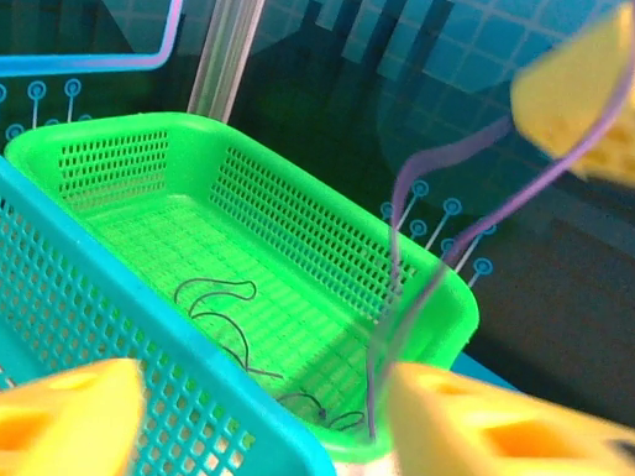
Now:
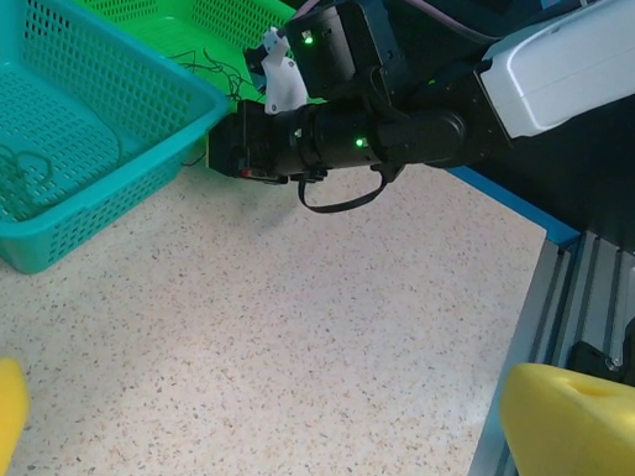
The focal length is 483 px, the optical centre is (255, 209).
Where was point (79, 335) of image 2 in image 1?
out of view
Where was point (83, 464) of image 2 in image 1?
out of view
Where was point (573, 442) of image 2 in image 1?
on the gripper
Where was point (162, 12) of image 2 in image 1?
[171, 189]
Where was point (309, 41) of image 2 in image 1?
moved
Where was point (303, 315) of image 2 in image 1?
out of view
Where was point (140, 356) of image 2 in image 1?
out of view
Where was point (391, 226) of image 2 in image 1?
out of view
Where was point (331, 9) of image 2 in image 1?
moved
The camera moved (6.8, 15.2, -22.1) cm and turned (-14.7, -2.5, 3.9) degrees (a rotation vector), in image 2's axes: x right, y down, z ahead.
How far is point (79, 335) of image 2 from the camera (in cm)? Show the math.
In image 1: out of view, so can't triangulate
Estimated depth ≈ 38.5 cm
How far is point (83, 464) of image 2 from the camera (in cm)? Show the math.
In image 1: out of view, so can't triangulate
Estimated depth ≈ 32.3 cm
